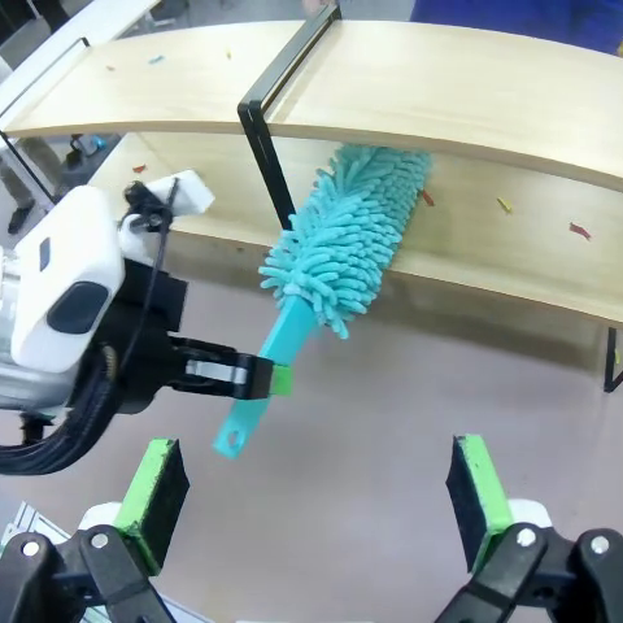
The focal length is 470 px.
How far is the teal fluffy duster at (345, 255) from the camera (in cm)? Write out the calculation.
Actual size ≈ 9.0 cm
Opposite edges: (292, 225), (380, 275)
Apparent size = √((380 - 292)² + (275 - 225)²) = 101 px
Depth = focal length × actual size / apparent size = 470 × 9.0 / 101 = 41.9 cm
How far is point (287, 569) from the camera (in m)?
0.505
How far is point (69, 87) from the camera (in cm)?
50.5
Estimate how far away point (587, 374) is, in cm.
53.4
